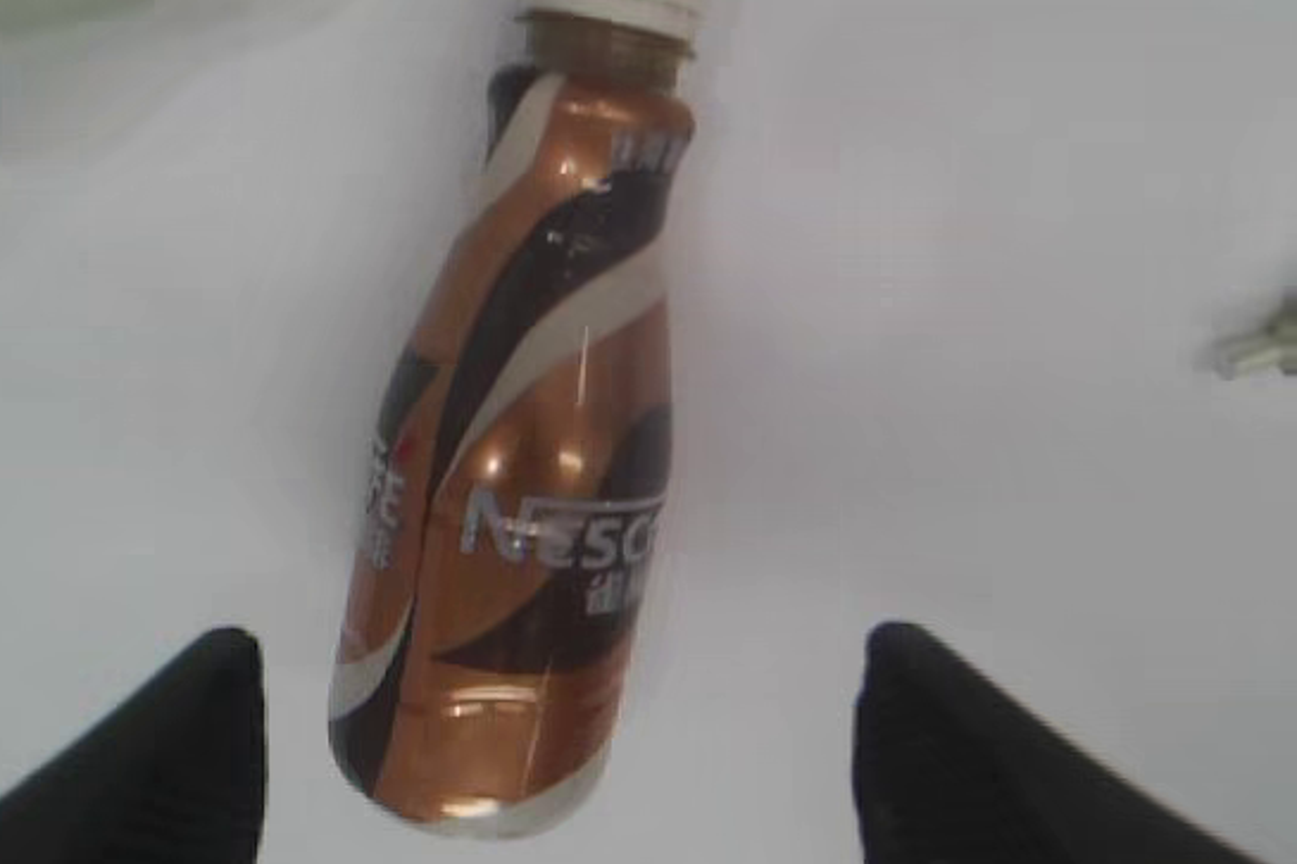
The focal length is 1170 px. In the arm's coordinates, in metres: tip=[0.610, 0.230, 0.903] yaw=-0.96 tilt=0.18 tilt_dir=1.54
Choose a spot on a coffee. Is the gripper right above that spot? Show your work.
Coffee: at (517, 379)
Going straight down, the gripper lands at: (625, 456)
Error right in the picture ≈ -0.018 m
Error up in the picture ≈ 0.014 m
Picture right, in the arm's axes = (cos(yaw), sin(yaw)) = (cos(-0.96), sin(-0.96)) = (0.574, -0.819)
Picture up, in the arm's axes = (-sin(yaw), cos(yaw)) = (0.819, 0.574)
Move = error right × picture right + error up × picture up = -0.018 × (0.574, -0.819) + 0.014 × (0.819, 0.574) = (0.001, 0.023) m
Target = tip + move = (0.610, 0.230) + (0.001, 0.023) = (0.611, 0.253) m
Length of the move = √(0.001² + 0.023²) = 0.023 m
Lined up (within 0.02 m)? 0.023 ≥ 0.02, so no
